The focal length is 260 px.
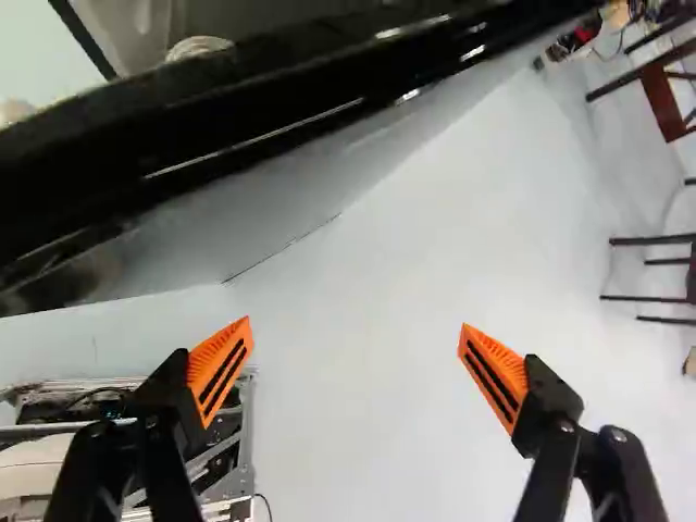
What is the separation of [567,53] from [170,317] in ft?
6.474

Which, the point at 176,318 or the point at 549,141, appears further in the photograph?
the point at 549,141

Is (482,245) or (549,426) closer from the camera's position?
(549,426)

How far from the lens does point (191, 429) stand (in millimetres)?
114

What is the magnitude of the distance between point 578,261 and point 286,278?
152.0 centimetres

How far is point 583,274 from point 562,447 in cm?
174.0

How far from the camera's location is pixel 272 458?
810 millimetres

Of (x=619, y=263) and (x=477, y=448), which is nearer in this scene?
(x=477, y=448)

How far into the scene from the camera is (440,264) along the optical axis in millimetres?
1075

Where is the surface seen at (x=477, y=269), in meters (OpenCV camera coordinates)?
(0.532, -0.010, 1.143)

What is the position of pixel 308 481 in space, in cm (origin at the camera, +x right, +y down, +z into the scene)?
(-16.2, 69.3, 84.5)

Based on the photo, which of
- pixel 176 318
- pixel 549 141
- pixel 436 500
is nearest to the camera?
pixel 176 318

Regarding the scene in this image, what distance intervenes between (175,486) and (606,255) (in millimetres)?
2053

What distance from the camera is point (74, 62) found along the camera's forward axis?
660mm

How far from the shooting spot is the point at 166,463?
0.289ft

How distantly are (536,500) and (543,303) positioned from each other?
1.481 m

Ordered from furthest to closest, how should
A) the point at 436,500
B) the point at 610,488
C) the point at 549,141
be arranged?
the point at 549,141 > the point at 436,500 > the point at 610,488

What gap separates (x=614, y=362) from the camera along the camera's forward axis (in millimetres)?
1475

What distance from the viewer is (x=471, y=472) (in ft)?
3.559

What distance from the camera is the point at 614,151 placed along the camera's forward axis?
5.053 ft

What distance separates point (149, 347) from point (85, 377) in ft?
0.530

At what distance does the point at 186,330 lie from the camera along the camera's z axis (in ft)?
2.453

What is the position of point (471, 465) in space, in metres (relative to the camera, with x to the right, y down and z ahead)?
(0.484, 0.828, 1.087)
